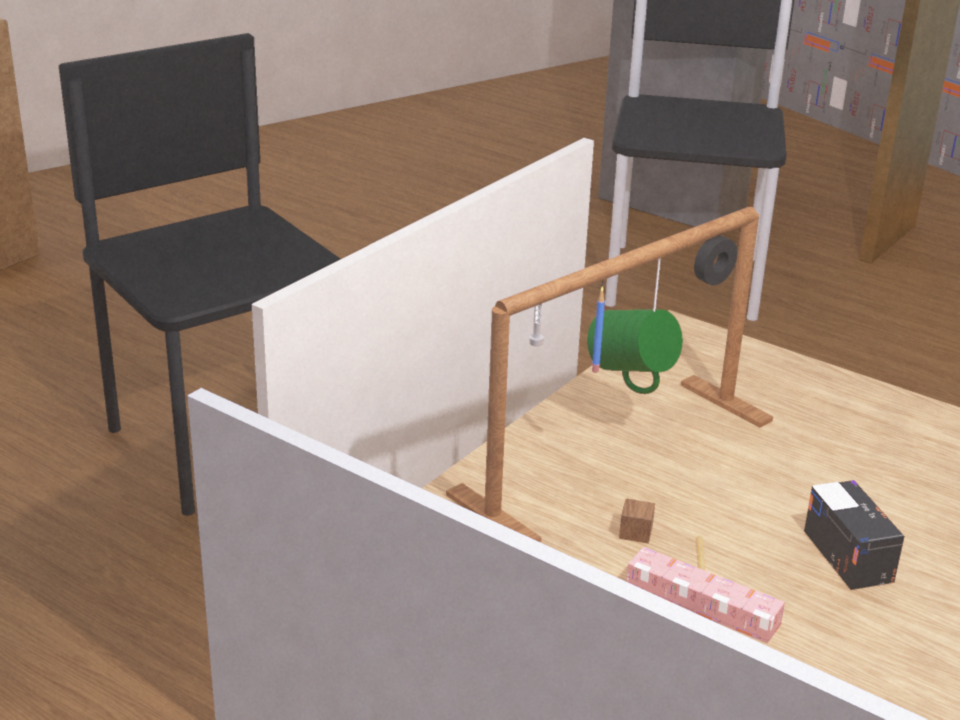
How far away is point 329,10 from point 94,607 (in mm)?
2807

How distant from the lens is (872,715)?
1.115 m

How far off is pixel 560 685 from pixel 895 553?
0.629m

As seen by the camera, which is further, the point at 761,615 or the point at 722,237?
the point at 722,237

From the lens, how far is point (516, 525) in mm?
1853

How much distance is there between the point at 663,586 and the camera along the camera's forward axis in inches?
68.25

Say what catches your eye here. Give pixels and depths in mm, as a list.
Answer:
- mug (638, 343): 1925 mm

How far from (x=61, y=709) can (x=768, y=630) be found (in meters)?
1.316

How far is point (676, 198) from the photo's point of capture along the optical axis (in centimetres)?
424.4

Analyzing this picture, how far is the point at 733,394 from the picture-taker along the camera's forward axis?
84.52 inches

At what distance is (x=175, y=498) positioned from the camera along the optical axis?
2.945 metres

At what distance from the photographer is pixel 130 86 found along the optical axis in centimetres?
284.3

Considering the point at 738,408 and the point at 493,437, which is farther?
the point at 738,408

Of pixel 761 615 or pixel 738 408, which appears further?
pixel 738 408

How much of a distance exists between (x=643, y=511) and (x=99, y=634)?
120.6 cm

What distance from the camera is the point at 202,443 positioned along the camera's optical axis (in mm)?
1523

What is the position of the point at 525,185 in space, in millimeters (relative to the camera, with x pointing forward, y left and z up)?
(2270, -74, 283)

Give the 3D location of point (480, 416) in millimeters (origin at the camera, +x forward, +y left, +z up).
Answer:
(2388, -1, -96)
